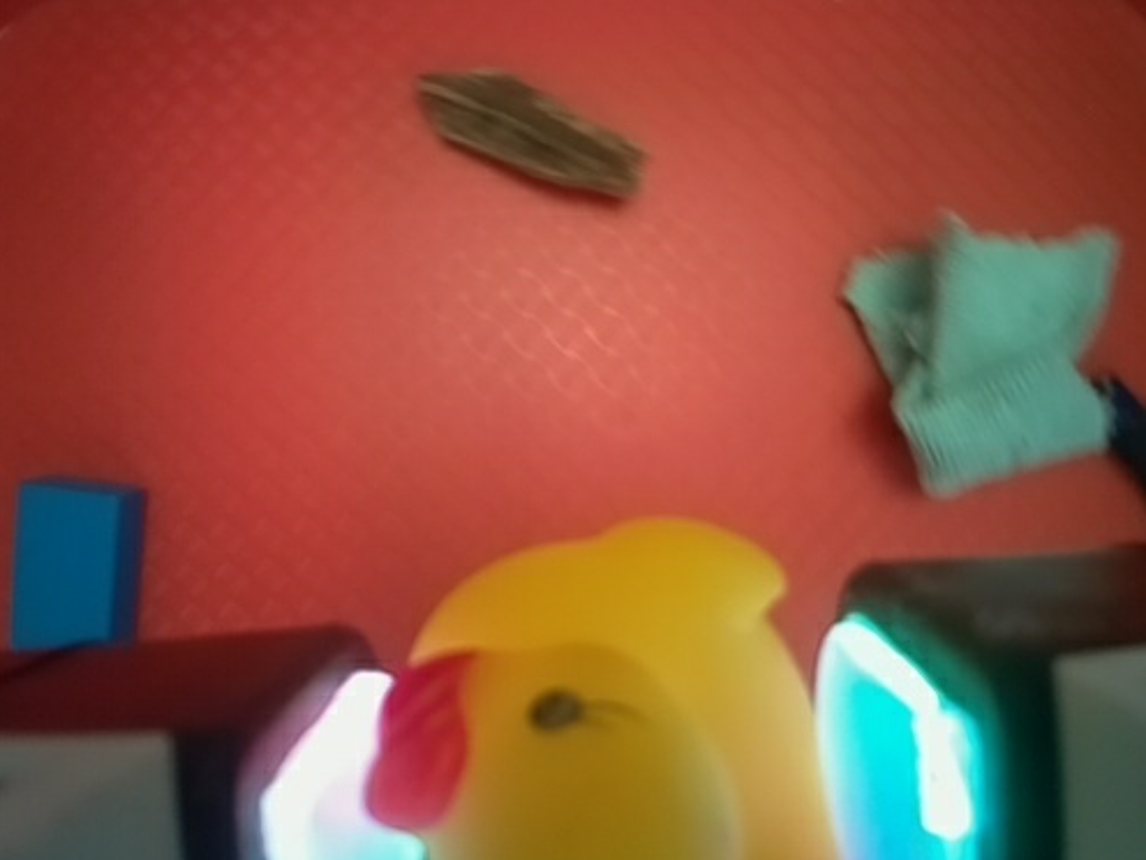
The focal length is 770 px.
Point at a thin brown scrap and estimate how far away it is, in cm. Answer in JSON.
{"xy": [490, 112], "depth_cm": 20.8}
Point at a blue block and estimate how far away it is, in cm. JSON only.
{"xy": [79, 528], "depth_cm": 19.9}
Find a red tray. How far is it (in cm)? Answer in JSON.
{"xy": [382, 364], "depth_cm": 21.4}
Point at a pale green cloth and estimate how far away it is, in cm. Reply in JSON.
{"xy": [978, 320], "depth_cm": 20.1}
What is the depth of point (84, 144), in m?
0.204
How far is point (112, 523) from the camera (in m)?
0.199
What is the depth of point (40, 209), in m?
0.204
